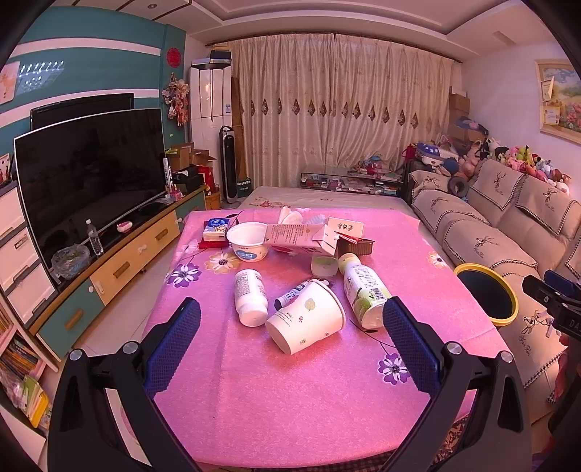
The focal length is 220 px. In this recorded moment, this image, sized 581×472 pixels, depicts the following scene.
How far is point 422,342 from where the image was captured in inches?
2.72

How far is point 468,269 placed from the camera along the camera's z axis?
508 mm

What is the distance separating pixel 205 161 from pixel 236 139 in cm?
62.0

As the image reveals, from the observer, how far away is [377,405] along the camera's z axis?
213 millimetres

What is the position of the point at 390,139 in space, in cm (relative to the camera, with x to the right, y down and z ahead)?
(135.6, -131.4, 253.4)

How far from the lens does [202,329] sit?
0.322m

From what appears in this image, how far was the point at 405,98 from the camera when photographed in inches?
86.00

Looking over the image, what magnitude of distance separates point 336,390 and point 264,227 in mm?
356

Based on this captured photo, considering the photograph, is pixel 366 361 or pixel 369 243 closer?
pixel 366 361

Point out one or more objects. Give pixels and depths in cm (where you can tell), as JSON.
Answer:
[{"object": "tipped paper cup", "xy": [309, 321], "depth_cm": 28.2}, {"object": "small tube", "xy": [294, 291]}, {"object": "white pill bottle", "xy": [249, 296], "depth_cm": 32.9}, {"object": "pink floral tablecloth", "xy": [291, 392], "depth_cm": 24.0}, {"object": "TV", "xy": [87, 174]}, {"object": "low cabinet", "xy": [120, 261], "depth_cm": 123.6}]

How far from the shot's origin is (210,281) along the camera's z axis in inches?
16.74

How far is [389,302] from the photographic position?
3.94 inches

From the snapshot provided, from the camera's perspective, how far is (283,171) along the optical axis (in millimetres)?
2999

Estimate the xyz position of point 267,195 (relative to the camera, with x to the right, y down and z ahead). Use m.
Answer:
(-0.230, -0.481, 2.453)

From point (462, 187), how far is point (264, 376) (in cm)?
250.2

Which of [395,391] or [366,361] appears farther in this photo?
[366,361]

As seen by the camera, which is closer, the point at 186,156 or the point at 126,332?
the point at 126,332

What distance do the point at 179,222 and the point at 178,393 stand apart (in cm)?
183.9
